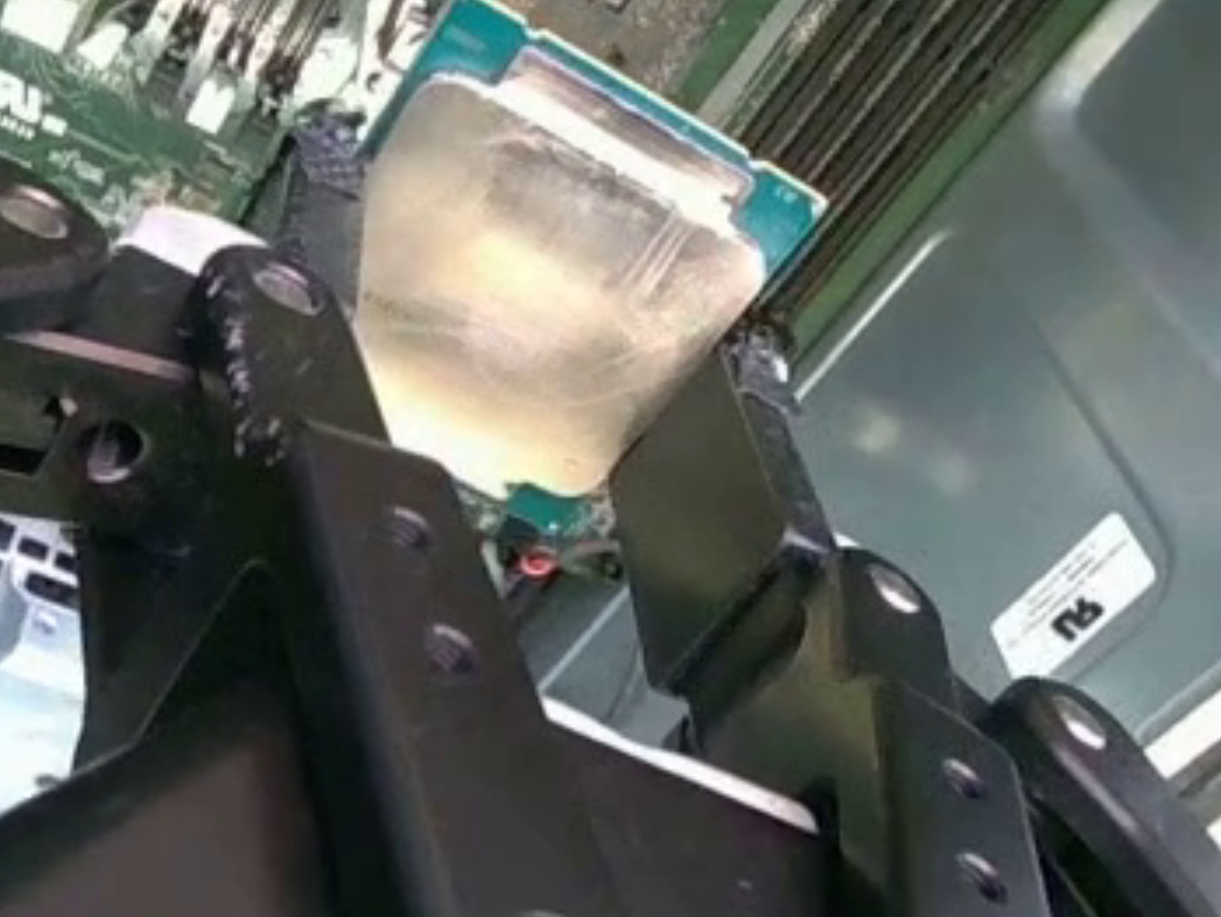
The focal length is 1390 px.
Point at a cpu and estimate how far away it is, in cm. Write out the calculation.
Location: (558, 267)
Opposite edges: (367, 171), (691, 366)
Apparent size = sqrt((691 - 367)**2 + (366 - 171)**2) = 378 px
Real size ~ 4.1 cm
Distance = focal length * real size / apparent size = 1390 * 4.1 / 378 = 15.1 cm
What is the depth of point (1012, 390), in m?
0.258
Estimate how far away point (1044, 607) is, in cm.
22.7
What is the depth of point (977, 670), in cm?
23.5
